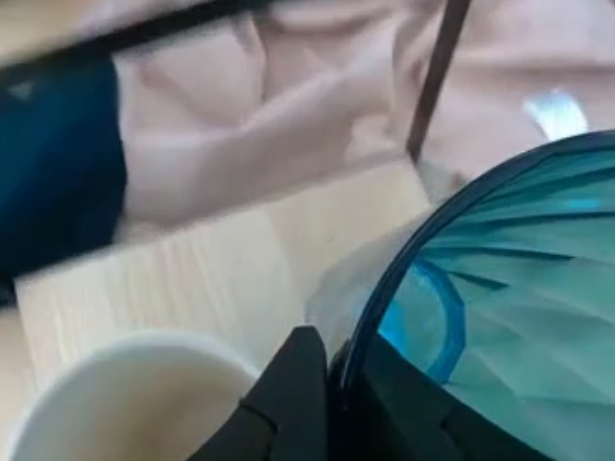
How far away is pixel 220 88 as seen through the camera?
1.071 feet

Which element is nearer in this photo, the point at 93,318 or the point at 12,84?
the point at 12,84

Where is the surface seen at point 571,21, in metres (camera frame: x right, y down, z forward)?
(0.147, -0.117, 0.347)

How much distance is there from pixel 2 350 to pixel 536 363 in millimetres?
288

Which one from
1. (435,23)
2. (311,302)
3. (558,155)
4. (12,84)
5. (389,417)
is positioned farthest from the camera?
(435,23)

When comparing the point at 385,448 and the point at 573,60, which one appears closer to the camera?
the point at 385,448

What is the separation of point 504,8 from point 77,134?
0.251 m

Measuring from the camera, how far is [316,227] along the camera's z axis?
287mm

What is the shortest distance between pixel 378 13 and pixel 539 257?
0.254 m

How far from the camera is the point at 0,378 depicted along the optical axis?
0.312 metres

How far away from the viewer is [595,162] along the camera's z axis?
0.114 meters

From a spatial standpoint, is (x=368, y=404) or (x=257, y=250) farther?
(x=257, y=250)

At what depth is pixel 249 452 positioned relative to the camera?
0.062m

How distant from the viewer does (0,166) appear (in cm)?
29.3

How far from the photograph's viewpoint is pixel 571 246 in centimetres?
12.5

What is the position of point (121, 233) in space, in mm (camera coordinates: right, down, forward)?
(-104, 2, 332)

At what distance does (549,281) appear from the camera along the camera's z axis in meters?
0.127

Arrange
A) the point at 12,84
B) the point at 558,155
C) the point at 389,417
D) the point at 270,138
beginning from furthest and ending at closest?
the point at 270,138 → the point at 12,84 → the point at 558,155 → the point at 389,417

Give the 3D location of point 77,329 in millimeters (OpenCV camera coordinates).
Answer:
(-107, 46, 273)

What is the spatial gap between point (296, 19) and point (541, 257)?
0.262 m

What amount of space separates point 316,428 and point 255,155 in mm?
253

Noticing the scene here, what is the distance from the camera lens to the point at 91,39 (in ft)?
0.529

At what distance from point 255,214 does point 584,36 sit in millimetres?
210
